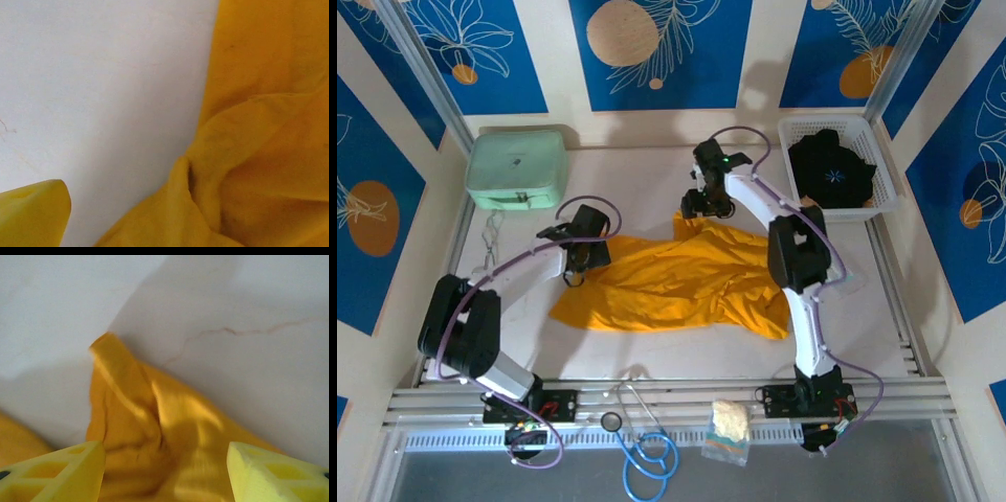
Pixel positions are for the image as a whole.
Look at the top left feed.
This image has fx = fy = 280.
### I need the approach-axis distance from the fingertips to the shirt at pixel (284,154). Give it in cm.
Approximately 5.1cm.

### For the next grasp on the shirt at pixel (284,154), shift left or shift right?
Right.

